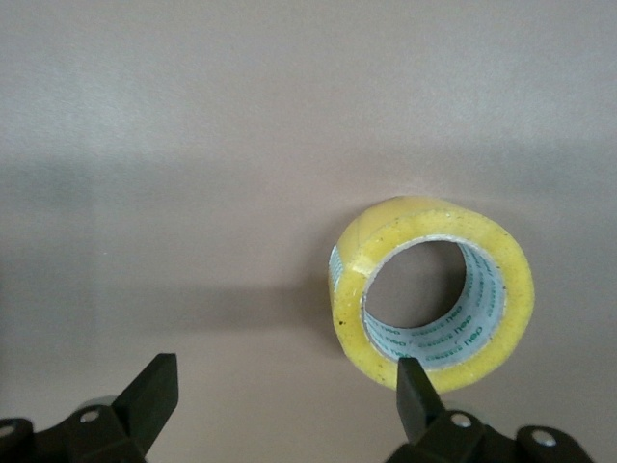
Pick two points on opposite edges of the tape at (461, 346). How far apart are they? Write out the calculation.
Physical span ~ 10.7 cm
Edges: (330, 294), (533, 294)
Apparent span = 533 - 330 = 203 px
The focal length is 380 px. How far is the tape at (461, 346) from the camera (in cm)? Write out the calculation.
Distance from the camera = focal length * physical span / apparent span = 380 * 10.7 / 203 = 20.0 cm
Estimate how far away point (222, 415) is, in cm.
27.2
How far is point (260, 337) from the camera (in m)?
0.258
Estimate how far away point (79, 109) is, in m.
0.222
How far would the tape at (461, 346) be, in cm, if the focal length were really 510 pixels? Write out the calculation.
Distance from the camera = focal length * physical span / apparent span = 510 * 10.7 / 203 = 26.9 cm
